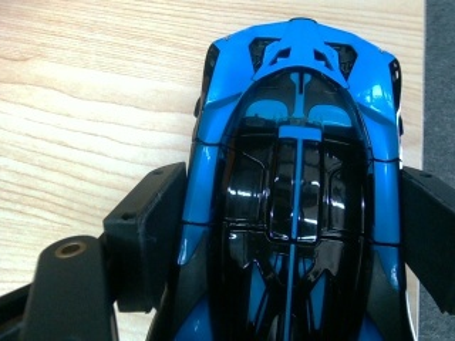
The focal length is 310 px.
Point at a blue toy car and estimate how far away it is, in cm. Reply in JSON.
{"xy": [290, 274], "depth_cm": 7.8}
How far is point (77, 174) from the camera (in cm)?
15.5
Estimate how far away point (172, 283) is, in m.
0.077
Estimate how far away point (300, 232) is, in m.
0.080
